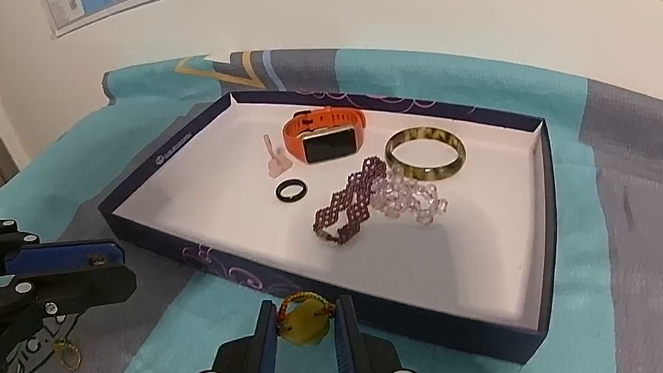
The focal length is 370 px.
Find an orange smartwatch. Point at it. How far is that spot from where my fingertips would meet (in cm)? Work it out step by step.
Where the fingertips would meet: at (306, 322), depth: about 12.9 cm
Orange smartwatch: at (326, 133), depth: about 27.4 cm
Ahead = object depth - fingertip depth = 27.4 - 12.9 = 14.5 cm
Right of the fingertips: about 1.6 cm
Down from the fingertips: about -10.0 cm
Distance = sqrt(ahead^2 + right^2 + down^2) = sqrt(14.5^2 + 1.6^2 + (-10.0)^2) = 17.7 cm
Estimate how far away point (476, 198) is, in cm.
23.0
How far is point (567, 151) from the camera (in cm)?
24.1
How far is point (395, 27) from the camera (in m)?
0.327
